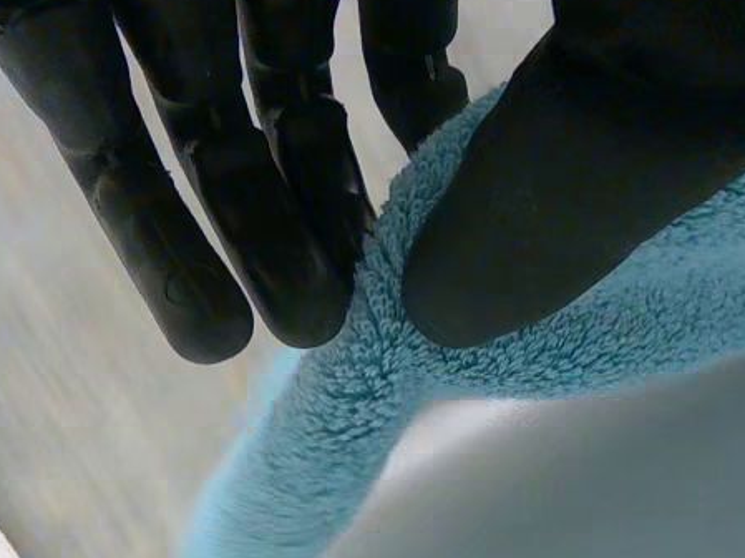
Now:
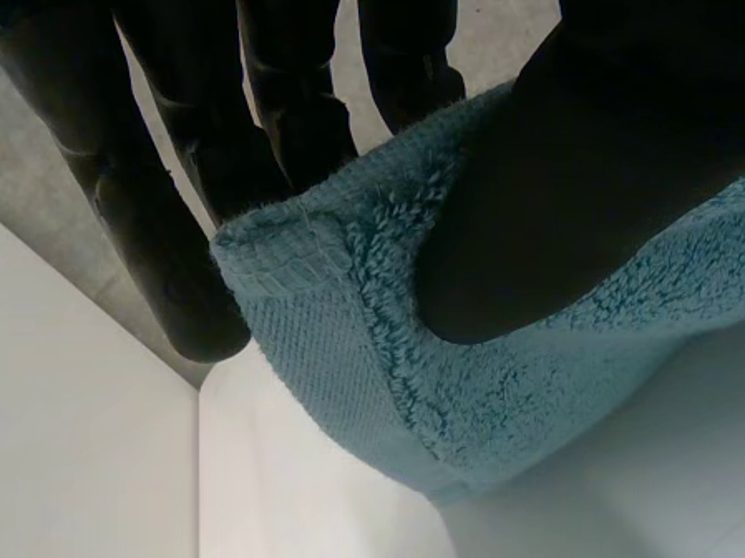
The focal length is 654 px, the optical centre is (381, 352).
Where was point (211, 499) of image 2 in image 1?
out of view
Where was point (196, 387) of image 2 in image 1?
out of view
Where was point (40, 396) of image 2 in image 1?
out of view
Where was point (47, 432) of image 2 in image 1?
out of view
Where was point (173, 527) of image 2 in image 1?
out of view
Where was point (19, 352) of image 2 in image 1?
out of view
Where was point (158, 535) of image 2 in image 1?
out of view
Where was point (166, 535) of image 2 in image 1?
out of view
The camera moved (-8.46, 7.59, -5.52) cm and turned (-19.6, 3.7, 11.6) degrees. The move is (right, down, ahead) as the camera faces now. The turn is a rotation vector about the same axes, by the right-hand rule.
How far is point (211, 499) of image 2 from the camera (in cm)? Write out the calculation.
Match in image 1: out of view, so can't triangulate
Estimated depth ≈ 51.2 cm
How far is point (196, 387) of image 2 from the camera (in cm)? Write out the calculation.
Match in image 1: out of view, so can't triangulate
Estimated depth ≈ 71.4 cm
